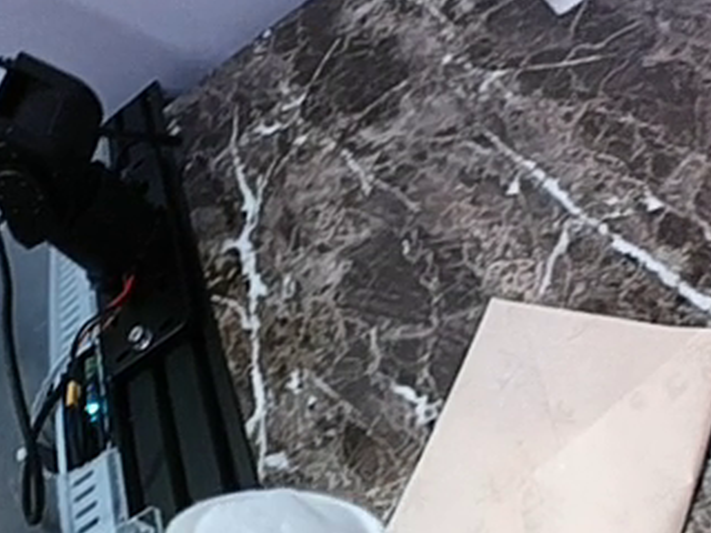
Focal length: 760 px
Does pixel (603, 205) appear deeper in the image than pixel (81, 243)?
no
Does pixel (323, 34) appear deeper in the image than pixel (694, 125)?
yes
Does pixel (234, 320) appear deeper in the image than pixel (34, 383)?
no
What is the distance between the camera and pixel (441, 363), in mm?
roughly 328 millimetres
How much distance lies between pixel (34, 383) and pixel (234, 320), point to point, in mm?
roughly 173 millimetres
